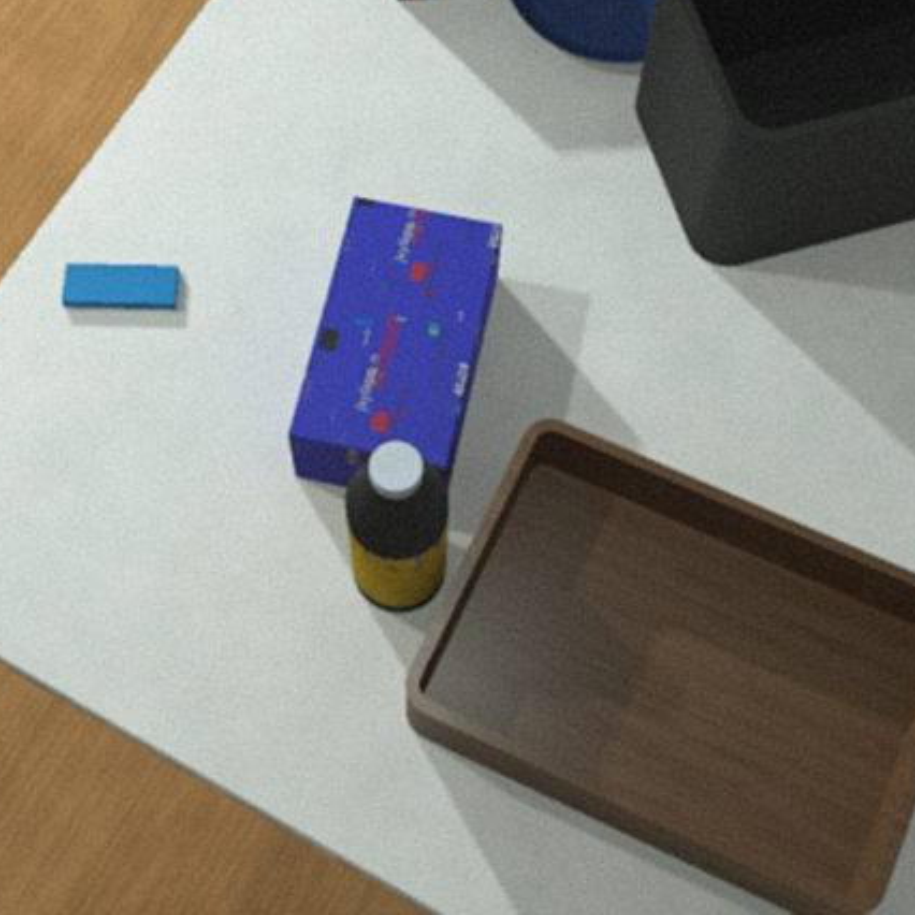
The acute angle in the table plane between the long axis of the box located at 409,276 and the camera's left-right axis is 78°.
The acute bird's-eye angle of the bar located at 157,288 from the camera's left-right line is 1°.
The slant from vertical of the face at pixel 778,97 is 90°.
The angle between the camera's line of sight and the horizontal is 68°.
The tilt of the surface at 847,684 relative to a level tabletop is 0°.
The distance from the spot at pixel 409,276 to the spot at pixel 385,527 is 0.214 meters.
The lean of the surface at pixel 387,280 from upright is 90°.
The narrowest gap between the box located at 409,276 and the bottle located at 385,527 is 0.016 meters.
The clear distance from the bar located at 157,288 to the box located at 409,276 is 0.115 meters.
